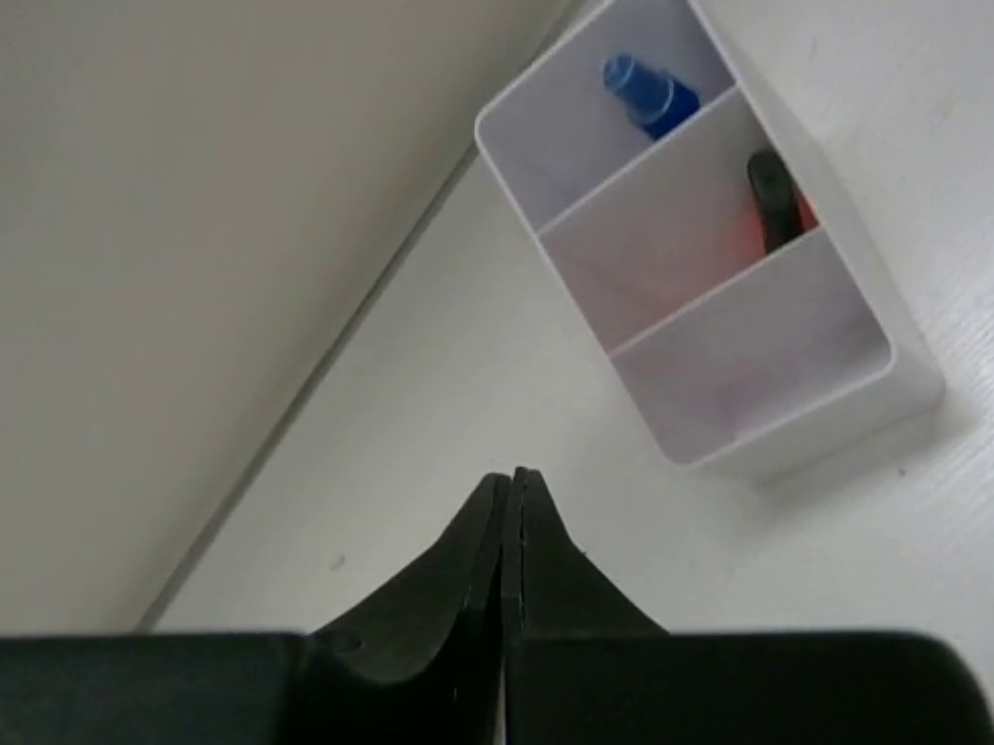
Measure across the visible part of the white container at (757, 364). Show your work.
Physical size ≈ 19.0 cm
Edges: (575, 26), (832, 449)
Size in pixels = √((832 - 575)² + (449 - 26)²) = 495 px
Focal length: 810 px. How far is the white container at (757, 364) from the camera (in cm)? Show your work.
Distance from the camera = focal length × physical size / size in pixels = 810 × 19.0 / 495 = 31.1 cm
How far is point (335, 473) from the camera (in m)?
0.554
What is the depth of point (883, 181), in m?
0.345
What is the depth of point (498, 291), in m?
0.485
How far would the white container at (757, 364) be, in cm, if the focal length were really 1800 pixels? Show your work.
Distance from the camera = focal length × physical size / size in pixels = 1800 × 19.0 / 495 = 69.1 cm
